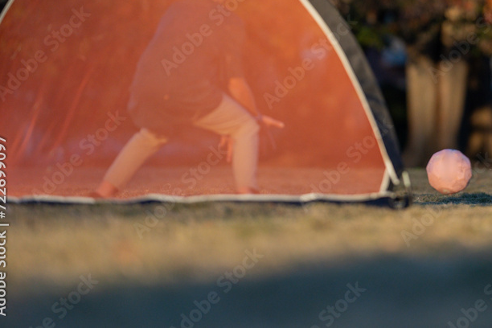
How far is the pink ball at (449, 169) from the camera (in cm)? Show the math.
Edge pixels: (426, 171), (472, 171)
Physical size ≈ 30.2 cm
Size in pixels = 472 − 426 = 46 px
Focal length ≈ 1670 px
Depth = focal length × physical size ÷ size in pixels = 1670 × 30.2 ÷ 46 = 1096.4 cm
